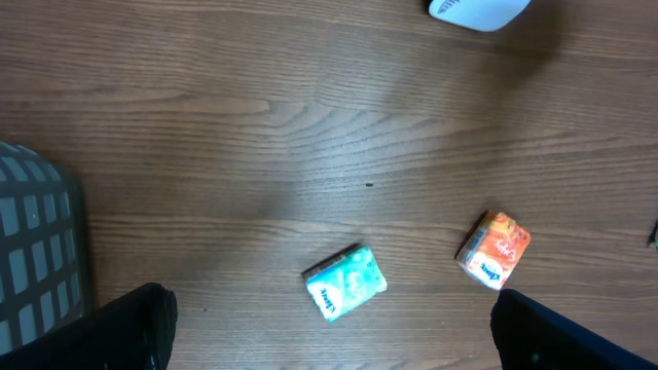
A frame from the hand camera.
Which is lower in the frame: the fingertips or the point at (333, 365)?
The point at (333, 365)
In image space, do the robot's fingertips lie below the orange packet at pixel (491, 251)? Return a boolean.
True
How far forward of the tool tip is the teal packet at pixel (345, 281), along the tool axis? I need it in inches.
7.6
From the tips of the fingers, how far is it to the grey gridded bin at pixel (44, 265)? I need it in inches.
9.6
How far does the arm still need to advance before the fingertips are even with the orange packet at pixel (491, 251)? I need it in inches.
9.0
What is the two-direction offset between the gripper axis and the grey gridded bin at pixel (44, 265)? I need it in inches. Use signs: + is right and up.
(-7.9, -3.2)
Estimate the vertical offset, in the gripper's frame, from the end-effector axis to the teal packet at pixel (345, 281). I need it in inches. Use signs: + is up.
-6.5
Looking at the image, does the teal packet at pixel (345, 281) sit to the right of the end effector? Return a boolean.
True
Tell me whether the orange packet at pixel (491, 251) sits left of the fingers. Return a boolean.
False
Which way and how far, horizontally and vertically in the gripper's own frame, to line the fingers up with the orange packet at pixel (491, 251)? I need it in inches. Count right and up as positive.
(7.0, -6.1)
